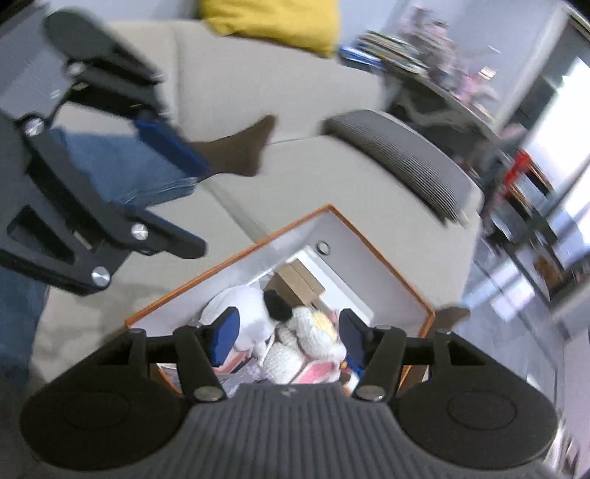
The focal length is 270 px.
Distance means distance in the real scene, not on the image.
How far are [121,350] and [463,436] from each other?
0.311ft

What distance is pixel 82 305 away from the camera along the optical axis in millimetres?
241

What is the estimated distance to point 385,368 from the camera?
6.7 centimetres

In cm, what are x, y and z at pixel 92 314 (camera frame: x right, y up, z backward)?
(-22.0, -7.0, -24.2)

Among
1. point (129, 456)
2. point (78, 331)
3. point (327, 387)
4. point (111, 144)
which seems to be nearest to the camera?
point (129, 456)

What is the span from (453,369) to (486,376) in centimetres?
1.0

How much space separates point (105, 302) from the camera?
26.0 centimetres

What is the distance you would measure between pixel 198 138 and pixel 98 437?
72.9 cm

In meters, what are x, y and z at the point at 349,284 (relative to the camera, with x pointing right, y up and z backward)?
(0.082, -0.046, -0.375)

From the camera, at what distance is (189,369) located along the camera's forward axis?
0.216 ft

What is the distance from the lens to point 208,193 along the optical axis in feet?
1.559

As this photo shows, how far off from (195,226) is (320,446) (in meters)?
0.406

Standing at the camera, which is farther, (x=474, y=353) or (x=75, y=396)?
(x=474, y=353)

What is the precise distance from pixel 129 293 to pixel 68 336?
0.095 metres

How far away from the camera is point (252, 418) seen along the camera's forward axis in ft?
0.157

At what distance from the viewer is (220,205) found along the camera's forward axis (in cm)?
47.1

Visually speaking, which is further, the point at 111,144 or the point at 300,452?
the point at 111,144

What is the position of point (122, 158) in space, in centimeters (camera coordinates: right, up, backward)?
(-25.8, 14.3, -35.1)

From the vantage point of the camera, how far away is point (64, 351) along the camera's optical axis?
19.6 centimetres

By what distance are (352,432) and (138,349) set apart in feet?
0.211

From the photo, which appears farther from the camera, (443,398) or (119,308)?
(119,308)

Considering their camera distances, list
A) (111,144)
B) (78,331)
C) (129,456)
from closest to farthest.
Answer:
1. (129,456)
2. (78,331)
3. (111,144)

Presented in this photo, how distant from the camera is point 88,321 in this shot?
0.234m
